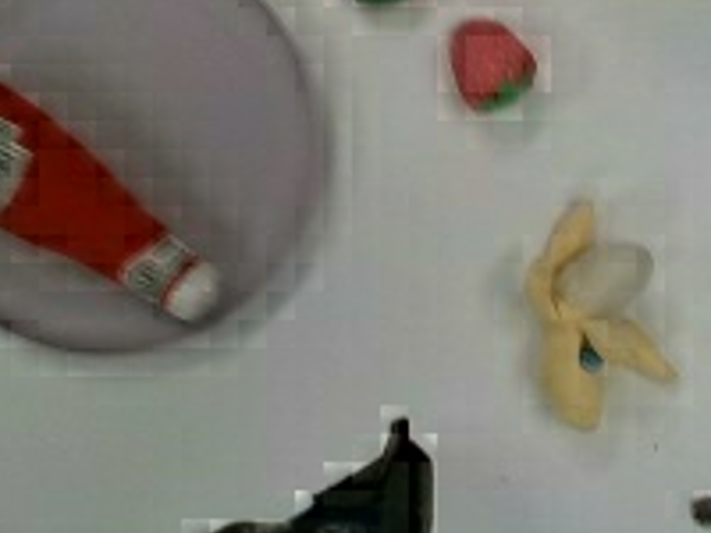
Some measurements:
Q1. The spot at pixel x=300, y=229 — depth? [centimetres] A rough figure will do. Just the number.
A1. 62

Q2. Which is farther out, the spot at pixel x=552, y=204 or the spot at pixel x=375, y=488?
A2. spot at pixel x=552, y=204

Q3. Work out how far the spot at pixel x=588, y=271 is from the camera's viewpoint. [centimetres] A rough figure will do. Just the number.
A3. 57

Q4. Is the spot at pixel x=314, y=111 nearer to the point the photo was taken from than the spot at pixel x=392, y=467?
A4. No

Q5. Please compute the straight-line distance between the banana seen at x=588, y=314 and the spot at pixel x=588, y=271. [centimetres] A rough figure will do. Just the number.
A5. 2

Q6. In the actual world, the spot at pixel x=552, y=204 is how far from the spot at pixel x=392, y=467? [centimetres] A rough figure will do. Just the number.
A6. 48

